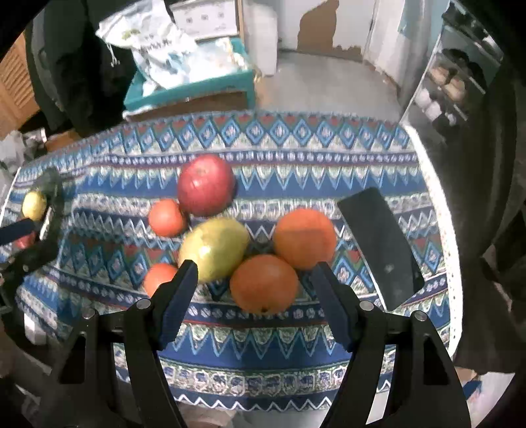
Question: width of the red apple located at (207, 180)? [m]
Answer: Around 0.065 m, I'd say.

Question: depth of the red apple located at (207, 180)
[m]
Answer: About 0.212 m.

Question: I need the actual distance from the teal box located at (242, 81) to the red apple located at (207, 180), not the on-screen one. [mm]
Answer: The distance is about 366 mm.

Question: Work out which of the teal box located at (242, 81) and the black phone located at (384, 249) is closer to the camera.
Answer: Going with the black phone.

